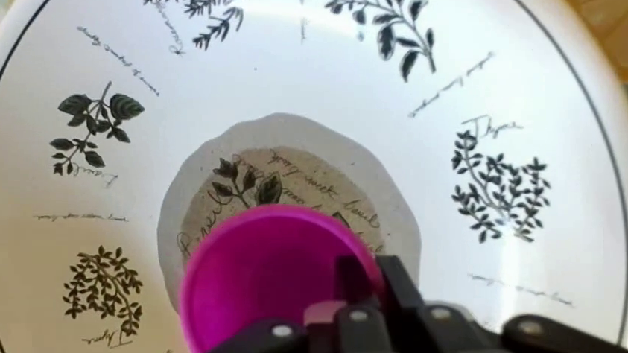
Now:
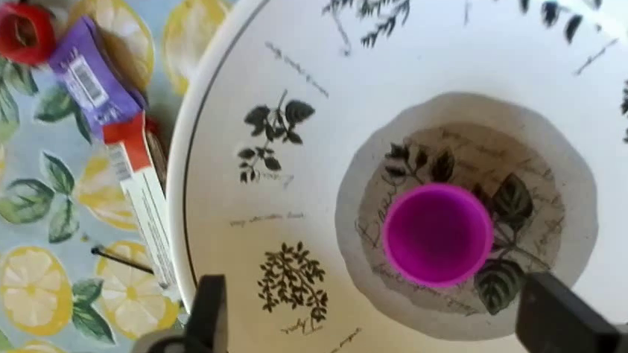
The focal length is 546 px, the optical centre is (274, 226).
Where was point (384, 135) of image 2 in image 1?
[214, 147]
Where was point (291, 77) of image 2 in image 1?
[115, 68]
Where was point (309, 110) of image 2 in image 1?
[138, 107]
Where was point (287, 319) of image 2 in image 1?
[93, 329]
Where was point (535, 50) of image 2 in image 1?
[372, 82]
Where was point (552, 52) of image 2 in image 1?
[388, 88]
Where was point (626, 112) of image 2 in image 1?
[457, 167]
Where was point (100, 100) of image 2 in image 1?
out of view
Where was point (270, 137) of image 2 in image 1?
[92, 130]
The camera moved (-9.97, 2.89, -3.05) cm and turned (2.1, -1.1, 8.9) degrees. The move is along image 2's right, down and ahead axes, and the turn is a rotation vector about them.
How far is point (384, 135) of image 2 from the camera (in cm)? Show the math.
In image 1: (214, 147)
Lens distortion: small
Without the rotation = (214, 147) rotated by (-2.1, 1.1, -8.9) degrees = (215, 177)
Parallax in x = 215 − 384 = -169 px
Pixels from centre = 215 − 274 = -59 px
Depth = (focal length × move right − pixels from centre × move ahead) / parallax = (546 × (-9.97) − (-59) × (-3.05)) / (-169) = (-5443.62 − 179.95) / (-169) = -5623.57 / (-169) = 33.3 cm
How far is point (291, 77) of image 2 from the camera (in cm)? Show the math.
In image 1: (115, 68)
Lens distortion: small
Without the rotation = (115, 68) rotated by (-2.1, 1.1, -8.9) degrees = (107, 115)
Parallax in x = 107 − 291 = -184 px
Pixels from centre = 107 − 274 = -167 px
Depth = (focal length × move right − pixels from centre × move ahead) / parallax = (546 × (-9.97) − (-167) × (-3.05)) / (-184) = (-5443.62 − 509.35) / (-184) = -5952.97 / (-184) = 32.4 cm
